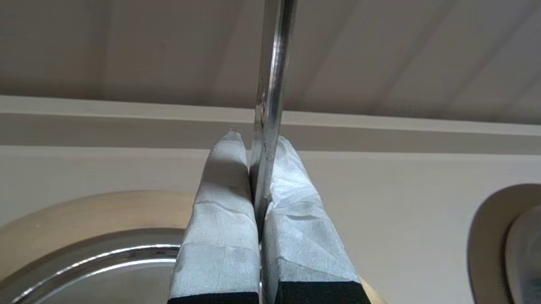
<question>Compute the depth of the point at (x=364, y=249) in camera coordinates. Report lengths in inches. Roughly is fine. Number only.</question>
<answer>13</answer>
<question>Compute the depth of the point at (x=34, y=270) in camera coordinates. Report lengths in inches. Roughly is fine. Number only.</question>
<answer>8</answer>
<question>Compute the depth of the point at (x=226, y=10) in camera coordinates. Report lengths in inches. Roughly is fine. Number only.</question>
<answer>11</answer>
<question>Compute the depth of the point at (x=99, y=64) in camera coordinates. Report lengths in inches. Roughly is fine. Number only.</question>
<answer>11</answer>
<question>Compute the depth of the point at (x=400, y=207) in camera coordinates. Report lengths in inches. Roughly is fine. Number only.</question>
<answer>15</answer>
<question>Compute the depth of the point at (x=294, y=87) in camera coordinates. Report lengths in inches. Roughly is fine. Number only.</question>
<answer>14</answer>
